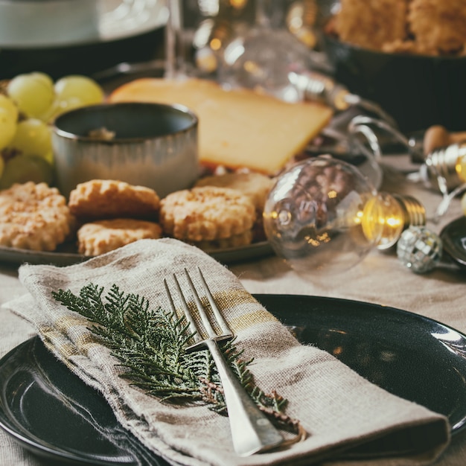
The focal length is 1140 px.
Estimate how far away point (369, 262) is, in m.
0.697
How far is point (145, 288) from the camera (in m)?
0.584
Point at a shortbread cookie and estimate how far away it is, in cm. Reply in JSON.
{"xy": [206, 214], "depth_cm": 67.5}
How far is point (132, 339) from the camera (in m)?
0.542
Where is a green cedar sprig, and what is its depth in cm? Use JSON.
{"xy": [164, 350], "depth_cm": 52.9}
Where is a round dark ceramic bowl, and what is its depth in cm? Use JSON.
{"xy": [126, 145], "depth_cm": 71.5}
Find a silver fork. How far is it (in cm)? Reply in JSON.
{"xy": [234, 392], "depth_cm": 49.1}
